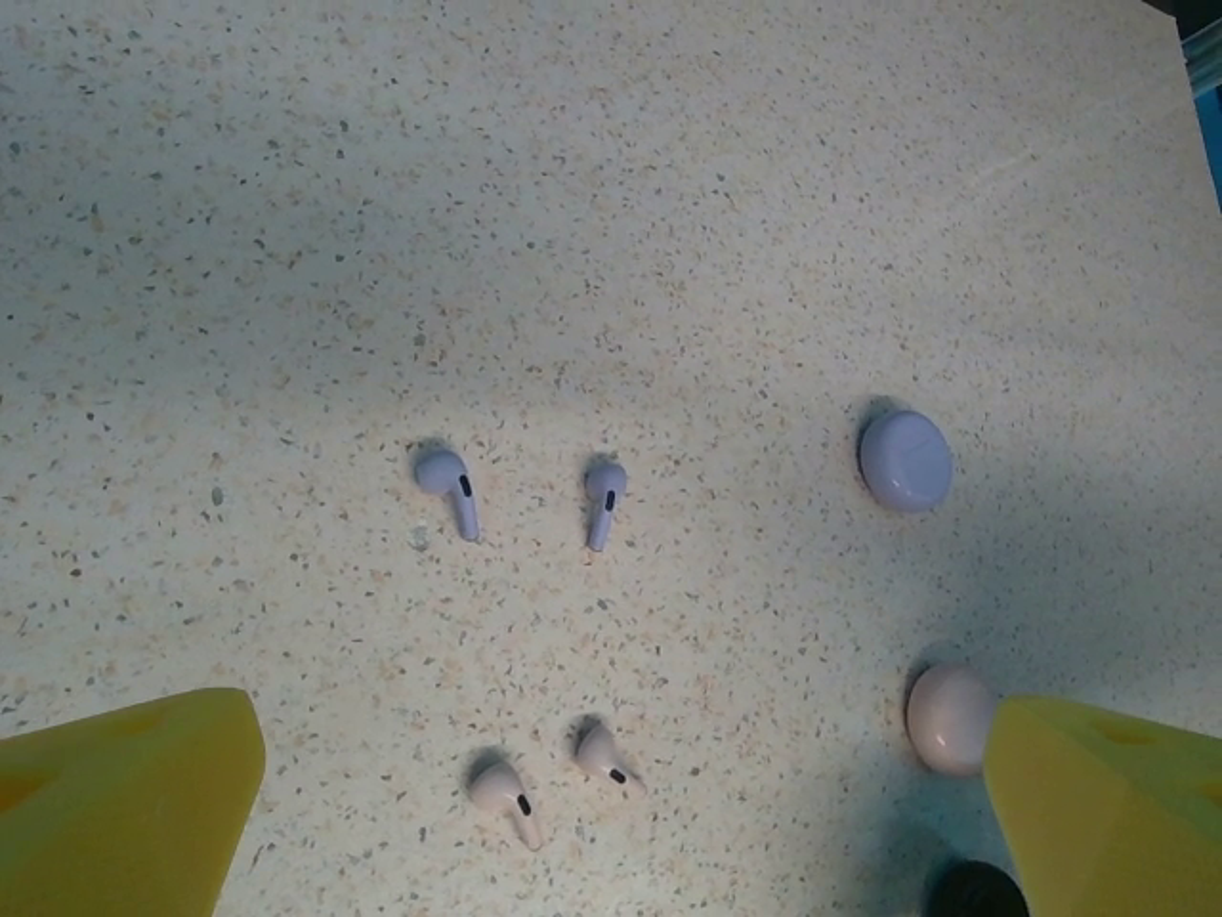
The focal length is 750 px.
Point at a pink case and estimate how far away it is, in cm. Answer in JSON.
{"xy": [949, 719], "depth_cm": 32.4}
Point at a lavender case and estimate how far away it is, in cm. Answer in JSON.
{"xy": [905, 459], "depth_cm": 34.2}
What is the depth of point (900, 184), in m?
0.411
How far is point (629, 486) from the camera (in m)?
0.296
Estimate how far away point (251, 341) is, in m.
0.242
